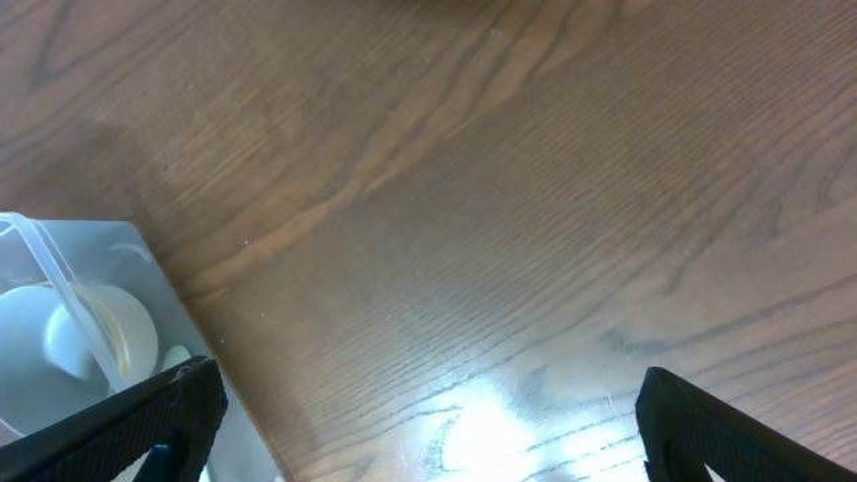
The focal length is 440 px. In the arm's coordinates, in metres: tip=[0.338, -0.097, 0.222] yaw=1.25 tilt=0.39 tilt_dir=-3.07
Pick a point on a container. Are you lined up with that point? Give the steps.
Container: pixel (97, 323)
Where the gripper would land: (475, 266)
Offset right in the image ≈ -0.240 m
Offset up in the image ≈ -0.032 m
Image right, in the arm's axes = (cos(yaw), sin(yaw)) = (cos(1.25), sin(1.25)) = (0.315, 0.949)
Image up, in the arm's axes = (-sin(yaw), cos(yaw)) = (-0.949, 0.315)
Move = offset right · image right + offset up · image up = -0.240 · (0.315, 0.949) + (-0.032) · (-0.949, 0.315) = (-0.045, -0.238) m
Target = tip + move = (0.338, -0.097) + (-0.045, -0.238) = (0.293, -0.335) m
Length of the move = √((-0.045)² + (-0.238)²) = 0.242 m
Lined up (within 0.02 m)? 0.242 ≥ 0.02, so no
